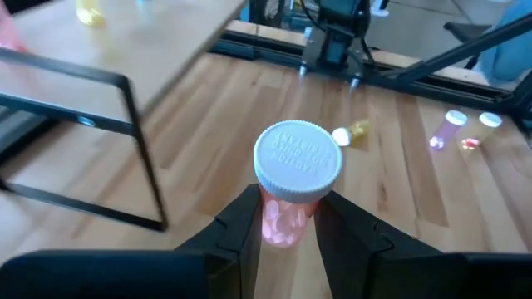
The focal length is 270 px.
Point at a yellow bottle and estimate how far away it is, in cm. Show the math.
Pixel: (89, 13)
Endpoints: (76, 13), (101, 13)
Span in the image = 101 − 76 = 25 px
Real span ≈ 2.5 cm
Distance from the camera = focal length × real span / span in the image = 270 × 2.5 / 25 = 27.0 cm
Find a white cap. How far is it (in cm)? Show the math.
Pixel: (296, 152)
Endpoints: (253, 161), (342, 161)
Span in the image = 342 − 253 = 89 px
Real span ≈ 2.6 cm
Distance from the camera = focal length × real span / span in the image = 270 × 2.6 / 89 = 7.9 cm
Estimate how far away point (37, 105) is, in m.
0.190
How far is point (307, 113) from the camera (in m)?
0.460
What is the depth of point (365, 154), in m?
0.403
